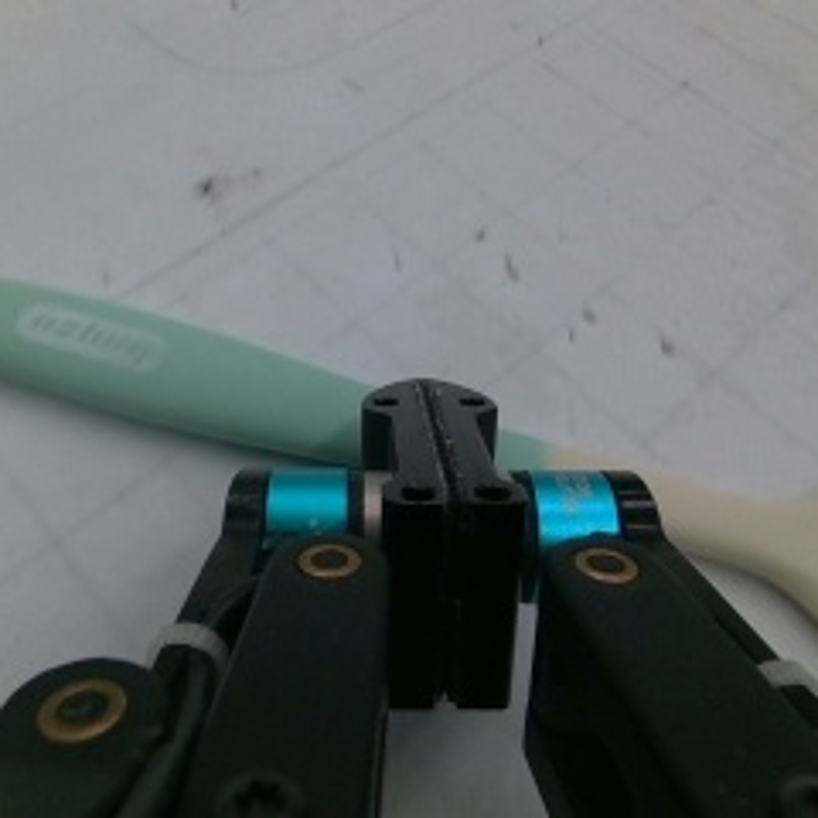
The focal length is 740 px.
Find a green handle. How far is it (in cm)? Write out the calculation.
Location: (138, 366)
Edge pixels: (119, 415), (149, 314)
Size in the image = √((149 − 119)² + (415 − 314)²) = 105 px
True size ≈ 1.8 cm
Depth = focal length × true size / size in the image = 740 × 1.8 / 105 = 12.7 cm
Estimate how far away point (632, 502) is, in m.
0.080
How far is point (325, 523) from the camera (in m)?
0.080
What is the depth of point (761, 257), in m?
0.139
